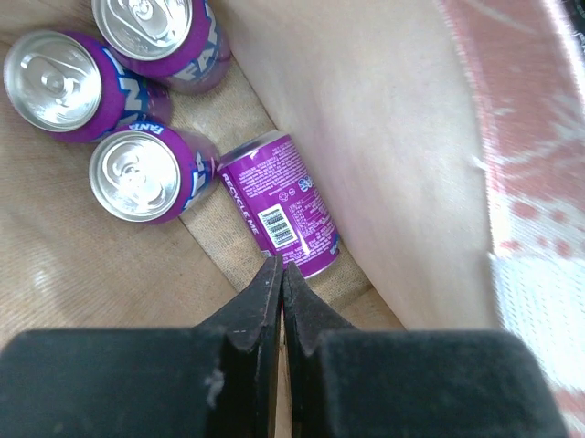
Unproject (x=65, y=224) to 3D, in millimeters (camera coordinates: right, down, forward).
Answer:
(-130, 2, 210)

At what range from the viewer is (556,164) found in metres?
0.085

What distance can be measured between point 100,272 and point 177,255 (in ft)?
0.253

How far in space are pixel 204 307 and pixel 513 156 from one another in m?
0.234

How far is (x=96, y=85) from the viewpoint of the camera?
203 millimetres

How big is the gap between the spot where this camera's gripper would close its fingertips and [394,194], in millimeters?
61

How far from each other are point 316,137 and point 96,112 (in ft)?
0.439

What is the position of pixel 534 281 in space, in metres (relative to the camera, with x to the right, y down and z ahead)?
(0.068, 0.017, 0.097)

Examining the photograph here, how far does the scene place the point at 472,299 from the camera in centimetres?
12.6

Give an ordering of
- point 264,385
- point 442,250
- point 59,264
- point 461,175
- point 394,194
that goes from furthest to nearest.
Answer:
1. point 59,264
2. point 394,194
3. point 442,250
4. point 461,175
5. point 264,385

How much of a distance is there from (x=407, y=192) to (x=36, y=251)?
184 millimetres

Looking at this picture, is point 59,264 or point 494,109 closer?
point 494,109

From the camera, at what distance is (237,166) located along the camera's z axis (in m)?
0.261

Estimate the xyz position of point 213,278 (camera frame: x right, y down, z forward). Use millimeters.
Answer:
(-63, 50, 313)

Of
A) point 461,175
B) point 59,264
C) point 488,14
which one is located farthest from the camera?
point 59,264

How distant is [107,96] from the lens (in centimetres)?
20.8

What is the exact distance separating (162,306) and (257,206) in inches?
3.75

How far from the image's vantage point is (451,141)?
11.3 centimetres

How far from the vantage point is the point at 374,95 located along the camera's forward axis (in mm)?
144

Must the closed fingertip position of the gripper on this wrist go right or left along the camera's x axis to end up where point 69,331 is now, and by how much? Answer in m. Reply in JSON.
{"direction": "left", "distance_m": 0.019}

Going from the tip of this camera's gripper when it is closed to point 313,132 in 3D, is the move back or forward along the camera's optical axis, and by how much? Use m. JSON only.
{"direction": "forward", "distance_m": 0.084}

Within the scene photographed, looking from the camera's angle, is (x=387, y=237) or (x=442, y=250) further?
(x=387, y=237)

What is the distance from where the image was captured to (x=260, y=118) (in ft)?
1.038

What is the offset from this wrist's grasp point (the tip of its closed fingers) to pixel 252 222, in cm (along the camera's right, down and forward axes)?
(-2.3, -1.8, 12.6)

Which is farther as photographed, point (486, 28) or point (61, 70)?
point (61, 70)

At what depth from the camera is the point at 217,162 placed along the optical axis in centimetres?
29.2

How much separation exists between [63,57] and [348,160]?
0.169 meters
